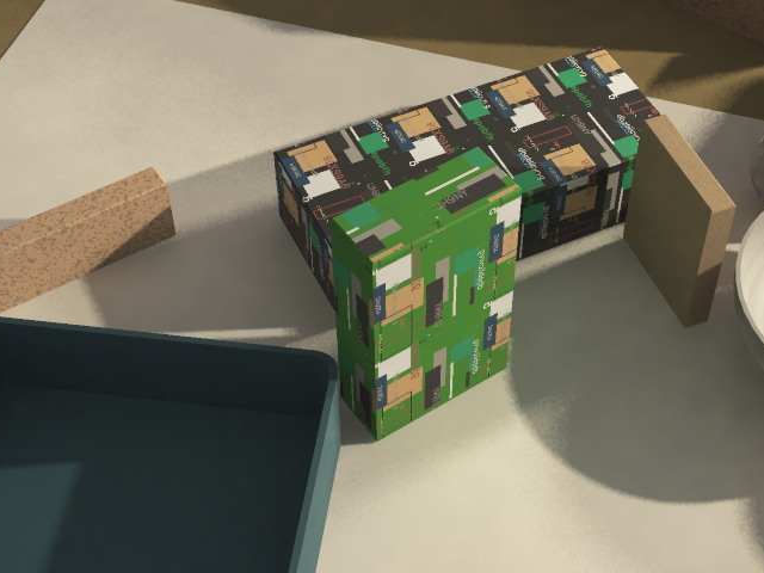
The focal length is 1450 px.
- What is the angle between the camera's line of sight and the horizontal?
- 49°
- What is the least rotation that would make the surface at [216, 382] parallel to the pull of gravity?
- 0°
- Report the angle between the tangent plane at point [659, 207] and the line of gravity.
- 0°
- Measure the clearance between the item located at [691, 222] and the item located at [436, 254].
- 85 millimetres
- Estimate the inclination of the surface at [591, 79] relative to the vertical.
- 90°
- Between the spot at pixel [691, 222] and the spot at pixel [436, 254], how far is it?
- 132 millimetres
